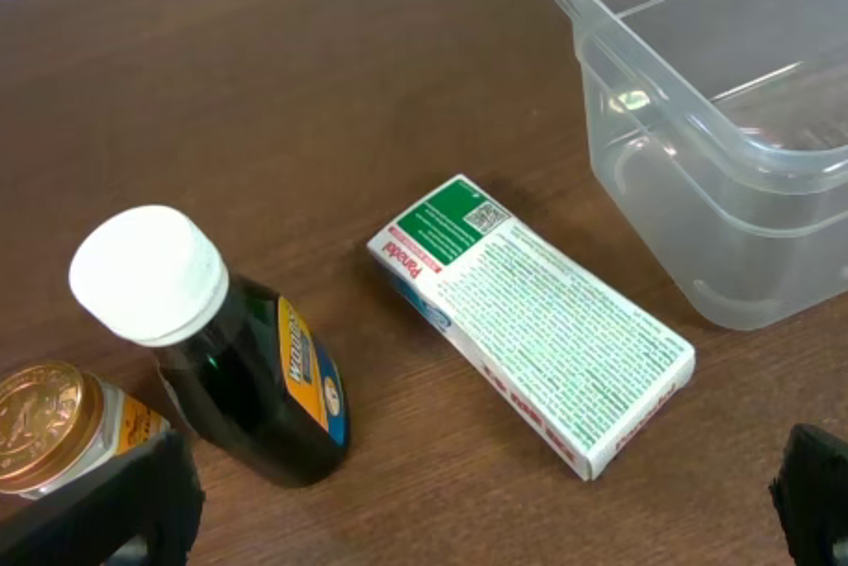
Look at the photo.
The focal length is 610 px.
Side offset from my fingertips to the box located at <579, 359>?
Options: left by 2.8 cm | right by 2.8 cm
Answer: right by 2.8 cm
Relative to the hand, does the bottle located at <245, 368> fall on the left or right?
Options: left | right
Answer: left
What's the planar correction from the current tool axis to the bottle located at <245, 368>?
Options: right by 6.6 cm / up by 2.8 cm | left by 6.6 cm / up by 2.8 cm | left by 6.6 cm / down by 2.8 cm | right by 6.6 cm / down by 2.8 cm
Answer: left by 6.6 cm / down by 2.8 cm
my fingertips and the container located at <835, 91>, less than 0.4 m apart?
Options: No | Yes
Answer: Yes
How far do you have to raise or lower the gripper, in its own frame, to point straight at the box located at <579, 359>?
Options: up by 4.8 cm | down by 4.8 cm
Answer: down by 4.8 cm
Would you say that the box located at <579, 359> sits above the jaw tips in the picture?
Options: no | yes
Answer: yes
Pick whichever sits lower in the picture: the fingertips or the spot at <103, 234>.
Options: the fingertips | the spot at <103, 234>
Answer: the fingertips
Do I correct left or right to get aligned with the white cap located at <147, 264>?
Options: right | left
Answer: left
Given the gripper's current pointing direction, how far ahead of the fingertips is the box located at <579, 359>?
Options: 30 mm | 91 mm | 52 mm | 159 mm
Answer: 91 mm
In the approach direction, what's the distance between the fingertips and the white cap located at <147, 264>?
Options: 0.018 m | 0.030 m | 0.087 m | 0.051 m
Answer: 0.051 m
